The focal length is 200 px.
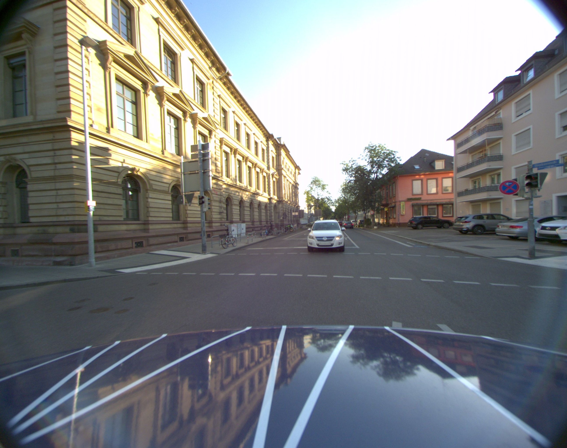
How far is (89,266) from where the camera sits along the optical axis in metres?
7.70

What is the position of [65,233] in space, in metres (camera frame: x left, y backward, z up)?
(8.92, -8.10, -0.29)

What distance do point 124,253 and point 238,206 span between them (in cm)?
1389

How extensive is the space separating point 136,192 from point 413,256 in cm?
1470

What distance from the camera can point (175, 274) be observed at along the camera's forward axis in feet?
23.9

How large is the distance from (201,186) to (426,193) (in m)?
33.0

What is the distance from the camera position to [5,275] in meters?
7.28

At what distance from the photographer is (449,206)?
31.3 meters

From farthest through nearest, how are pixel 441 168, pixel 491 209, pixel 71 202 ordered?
pixel 441 168
pixel 491 209
pixel 71 202

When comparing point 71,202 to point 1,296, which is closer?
point 1,296

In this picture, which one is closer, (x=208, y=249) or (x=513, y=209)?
(x=208, y=249)

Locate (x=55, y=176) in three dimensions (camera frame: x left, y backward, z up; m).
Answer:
(9.35, -8.14, 2.04)

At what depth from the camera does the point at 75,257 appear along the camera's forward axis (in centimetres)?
797

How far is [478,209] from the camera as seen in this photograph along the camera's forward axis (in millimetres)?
20763

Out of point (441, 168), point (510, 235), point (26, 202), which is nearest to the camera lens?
point (26, 202)

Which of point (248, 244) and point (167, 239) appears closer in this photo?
point (167, 239)

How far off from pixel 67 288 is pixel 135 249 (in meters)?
4.64

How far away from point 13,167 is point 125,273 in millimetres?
6998

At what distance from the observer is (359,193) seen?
35.0 metres

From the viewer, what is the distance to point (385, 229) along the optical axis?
29543mm

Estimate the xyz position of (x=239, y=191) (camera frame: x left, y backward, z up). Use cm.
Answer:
(525, -2331, 406)

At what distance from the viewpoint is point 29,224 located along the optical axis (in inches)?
353

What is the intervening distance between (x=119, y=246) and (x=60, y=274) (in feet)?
8.22
